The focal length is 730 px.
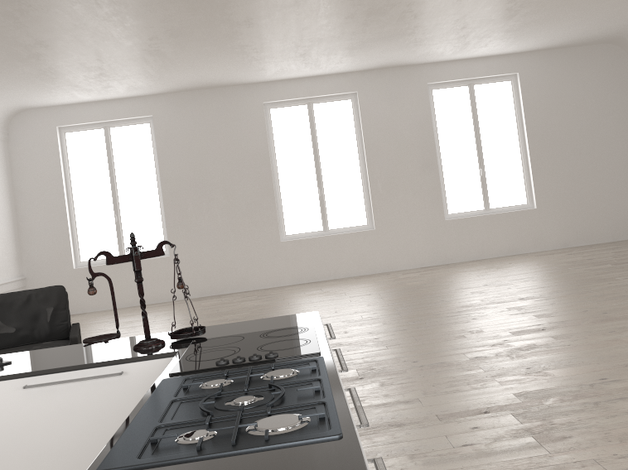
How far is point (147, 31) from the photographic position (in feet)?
29.8

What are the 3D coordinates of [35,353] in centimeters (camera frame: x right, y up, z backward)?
(-124, -53, -335)

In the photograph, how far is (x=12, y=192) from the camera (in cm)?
1340

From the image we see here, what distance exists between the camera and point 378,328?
789cm

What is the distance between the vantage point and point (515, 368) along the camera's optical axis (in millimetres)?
5454

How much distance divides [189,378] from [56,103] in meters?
12.0

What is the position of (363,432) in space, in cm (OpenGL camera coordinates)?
(30, -118, -447)

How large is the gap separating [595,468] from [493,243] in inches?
419

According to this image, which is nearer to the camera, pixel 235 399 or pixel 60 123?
pixel 235 399

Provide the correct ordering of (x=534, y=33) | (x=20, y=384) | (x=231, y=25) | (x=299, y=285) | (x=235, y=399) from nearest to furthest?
(x=235, y=399), (x=20, y=384), (x=231, y=25), (x=534, y=33), (x=299, y=285)

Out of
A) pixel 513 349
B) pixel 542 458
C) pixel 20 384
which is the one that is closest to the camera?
pixel 20 384

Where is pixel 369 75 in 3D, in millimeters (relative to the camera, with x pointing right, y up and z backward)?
(1040, 3011, -13649)

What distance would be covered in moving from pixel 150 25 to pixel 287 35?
2.09 meters

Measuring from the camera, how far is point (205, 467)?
1.51 metres

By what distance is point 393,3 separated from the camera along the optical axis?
9.10m

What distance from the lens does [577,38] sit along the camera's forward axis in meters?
12.9

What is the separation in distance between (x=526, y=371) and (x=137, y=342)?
3153mm

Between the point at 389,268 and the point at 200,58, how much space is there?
17.6 feet

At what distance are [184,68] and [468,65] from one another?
18.0ft

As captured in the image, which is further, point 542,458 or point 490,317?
point 490,317

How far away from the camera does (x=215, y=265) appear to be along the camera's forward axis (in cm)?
1367

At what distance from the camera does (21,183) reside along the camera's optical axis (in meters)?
13.5

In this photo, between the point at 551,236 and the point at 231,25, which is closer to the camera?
the point at 231,25
